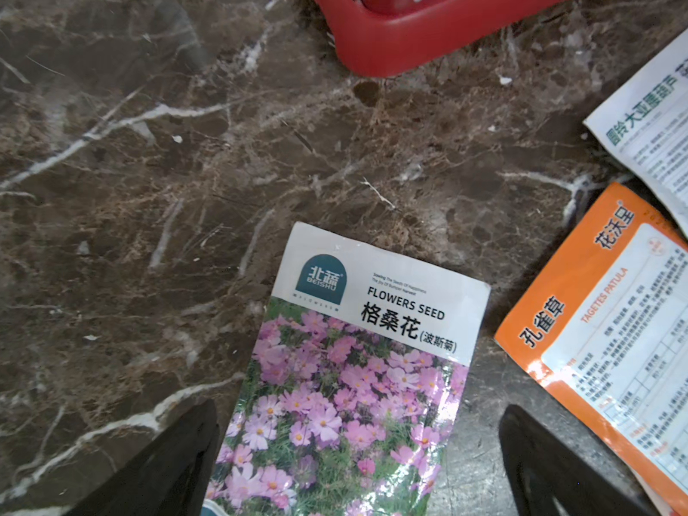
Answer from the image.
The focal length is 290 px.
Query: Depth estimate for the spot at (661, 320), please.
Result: 5.5 in
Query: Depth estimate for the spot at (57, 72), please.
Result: 7.7 in
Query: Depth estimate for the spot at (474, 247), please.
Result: 6.5 in
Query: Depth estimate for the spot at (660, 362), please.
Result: 5.5 in
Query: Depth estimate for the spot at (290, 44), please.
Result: 7.4 in
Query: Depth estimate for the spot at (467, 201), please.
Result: 6.6 in
